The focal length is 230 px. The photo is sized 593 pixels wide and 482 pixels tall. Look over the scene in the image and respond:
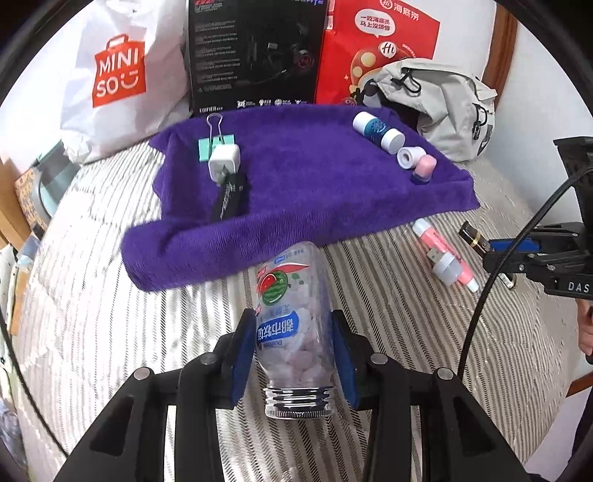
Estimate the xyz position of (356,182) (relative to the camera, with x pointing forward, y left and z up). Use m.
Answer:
(0.224, -0.067, 0.079)

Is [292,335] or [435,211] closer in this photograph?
[292,335]

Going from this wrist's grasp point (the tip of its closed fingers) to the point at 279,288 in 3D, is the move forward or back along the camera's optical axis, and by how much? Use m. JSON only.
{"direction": "back", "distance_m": 0.029}

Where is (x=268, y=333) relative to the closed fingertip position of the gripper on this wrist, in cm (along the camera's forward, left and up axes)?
(-3.7, 1.0, 0.2)

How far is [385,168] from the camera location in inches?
9.81

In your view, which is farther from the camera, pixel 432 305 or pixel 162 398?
pixel 432 305

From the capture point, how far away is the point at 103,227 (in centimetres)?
17.7

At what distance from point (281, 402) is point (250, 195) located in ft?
0.552

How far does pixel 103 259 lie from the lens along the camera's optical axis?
15.6 centimetres

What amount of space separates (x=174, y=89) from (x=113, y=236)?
0.246 metres

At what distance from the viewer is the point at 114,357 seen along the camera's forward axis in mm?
112

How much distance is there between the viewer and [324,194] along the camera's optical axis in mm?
207

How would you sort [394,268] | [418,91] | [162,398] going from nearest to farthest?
[162,398], [394,268], [418,91]

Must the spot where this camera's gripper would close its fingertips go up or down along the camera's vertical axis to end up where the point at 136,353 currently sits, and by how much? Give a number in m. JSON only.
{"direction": "down", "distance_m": 0.031}

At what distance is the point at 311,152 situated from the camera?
252 mm

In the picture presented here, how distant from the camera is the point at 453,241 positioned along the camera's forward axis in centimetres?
19.6

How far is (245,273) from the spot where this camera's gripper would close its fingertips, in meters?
0.050

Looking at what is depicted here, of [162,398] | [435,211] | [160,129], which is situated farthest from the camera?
[160,129]

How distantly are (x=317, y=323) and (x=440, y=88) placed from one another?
403 mm

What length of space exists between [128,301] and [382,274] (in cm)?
19.9

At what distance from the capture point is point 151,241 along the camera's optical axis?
11.7 cm

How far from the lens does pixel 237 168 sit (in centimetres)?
20.4

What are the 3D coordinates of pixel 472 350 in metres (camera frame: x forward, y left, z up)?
(0.130, -0.146, -0.076)

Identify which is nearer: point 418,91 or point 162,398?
point 162,398

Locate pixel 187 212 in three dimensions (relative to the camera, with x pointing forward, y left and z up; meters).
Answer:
(0.159, 0.081, 0.034)

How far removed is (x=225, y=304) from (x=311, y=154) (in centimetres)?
19.6

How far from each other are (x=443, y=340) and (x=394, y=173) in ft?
0.652
